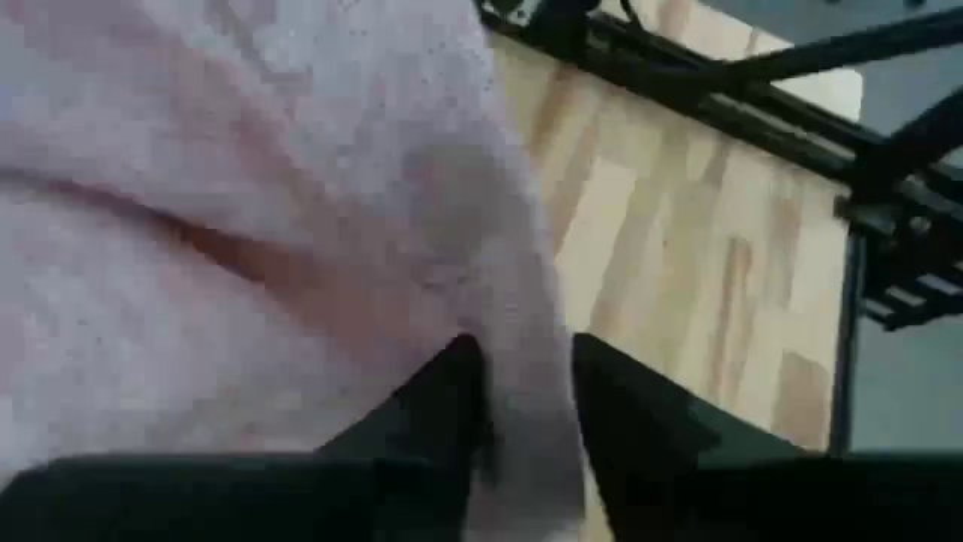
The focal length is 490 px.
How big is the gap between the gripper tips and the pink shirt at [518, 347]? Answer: approx 16 mm
